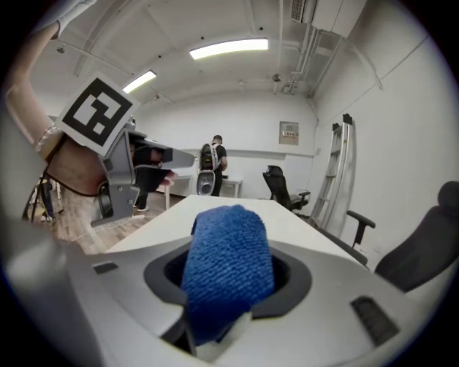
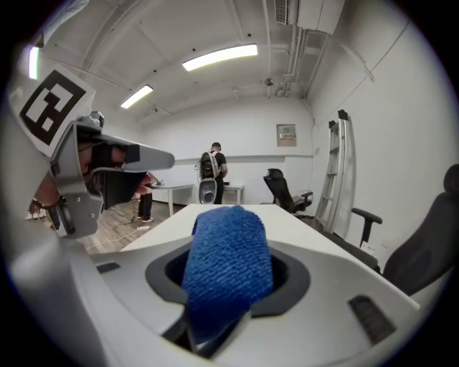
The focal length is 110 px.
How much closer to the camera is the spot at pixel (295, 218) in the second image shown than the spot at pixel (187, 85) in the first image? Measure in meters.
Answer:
1.81 metres
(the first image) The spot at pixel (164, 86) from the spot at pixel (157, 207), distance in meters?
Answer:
3.41 metres
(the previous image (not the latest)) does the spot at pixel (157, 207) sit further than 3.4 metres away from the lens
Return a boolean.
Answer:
false
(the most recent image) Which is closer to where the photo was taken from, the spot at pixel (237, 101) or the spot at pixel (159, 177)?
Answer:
the spot at pixel (237, 101)
